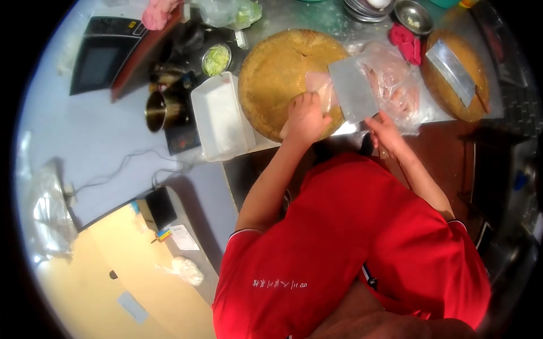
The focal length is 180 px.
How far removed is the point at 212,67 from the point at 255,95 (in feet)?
1.001

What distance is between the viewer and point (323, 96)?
45.8 cm

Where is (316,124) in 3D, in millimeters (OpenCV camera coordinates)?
(80, -120, 411)

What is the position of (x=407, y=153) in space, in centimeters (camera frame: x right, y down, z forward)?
(30.1, -4.9, 34.7)

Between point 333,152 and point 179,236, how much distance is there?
48.65 inches

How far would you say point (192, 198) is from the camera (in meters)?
0.798

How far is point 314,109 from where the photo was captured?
1.342 ft

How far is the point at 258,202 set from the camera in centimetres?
38.4

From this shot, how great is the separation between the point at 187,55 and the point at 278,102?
0.614m

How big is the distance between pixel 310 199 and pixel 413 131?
1.211 ft

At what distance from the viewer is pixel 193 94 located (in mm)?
635

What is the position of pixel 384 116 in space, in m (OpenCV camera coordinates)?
(0.264, -0.151, 0.385)

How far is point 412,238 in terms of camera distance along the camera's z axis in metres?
0.161

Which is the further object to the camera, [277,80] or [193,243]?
[193,243]

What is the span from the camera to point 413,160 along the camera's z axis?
0.340 m

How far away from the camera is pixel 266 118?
0.535 meters

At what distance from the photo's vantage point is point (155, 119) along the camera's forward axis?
0.608 meters

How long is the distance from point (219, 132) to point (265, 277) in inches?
26.17

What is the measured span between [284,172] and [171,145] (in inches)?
29.07
